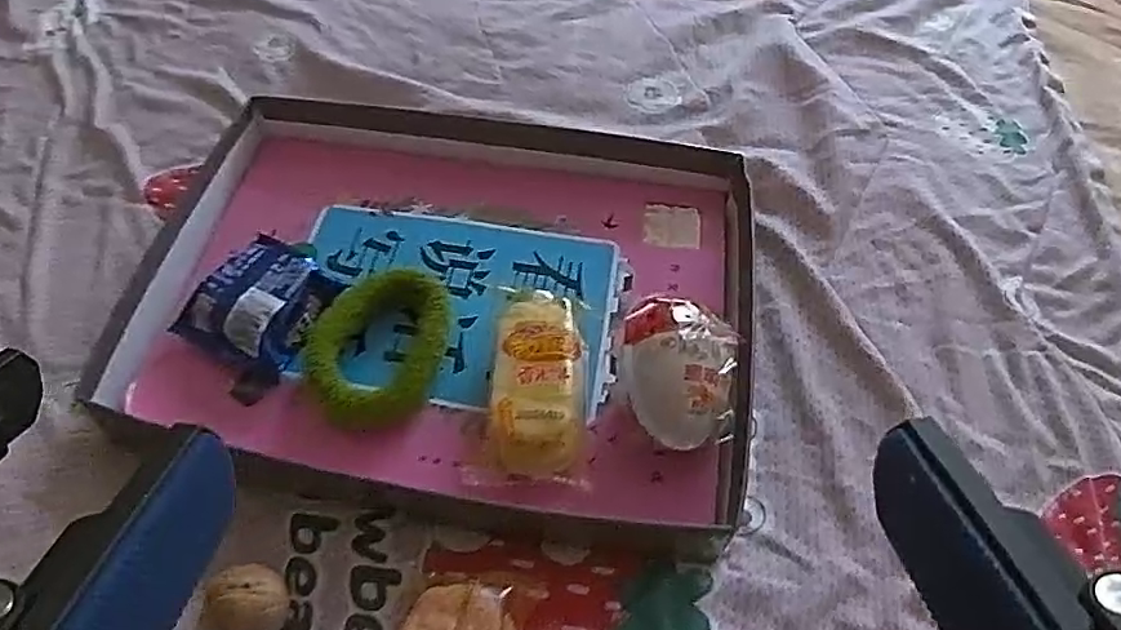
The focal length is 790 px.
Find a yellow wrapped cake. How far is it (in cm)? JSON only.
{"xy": [533, 378], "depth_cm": 33.4}
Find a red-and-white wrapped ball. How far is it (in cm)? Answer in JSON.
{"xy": [683, 372], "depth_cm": 31.6}
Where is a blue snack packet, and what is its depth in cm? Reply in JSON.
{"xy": [252, 307], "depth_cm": 35.5}
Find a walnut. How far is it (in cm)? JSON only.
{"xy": [245, 599], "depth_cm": 26.7}
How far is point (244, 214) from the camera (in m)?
0.43
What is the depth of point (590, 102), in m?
0.51
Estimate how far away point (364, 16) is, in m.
0.57
